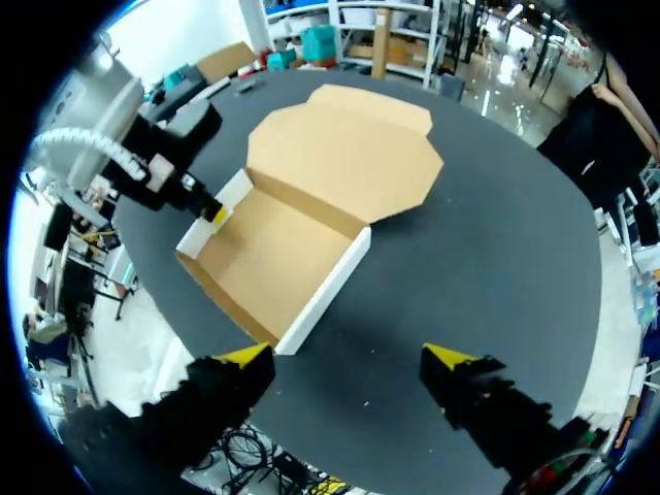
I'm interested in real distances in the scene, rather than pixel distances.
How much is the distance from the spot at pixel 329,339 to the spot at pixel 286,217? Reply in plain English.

It comes to 6.1 inches.

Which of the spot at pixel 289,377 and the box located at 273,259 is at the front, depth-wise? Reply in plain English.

Should be the spot at pixel 289,377.

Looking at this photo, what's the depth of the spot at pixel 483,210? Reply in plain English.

Close to 9.7 inches.

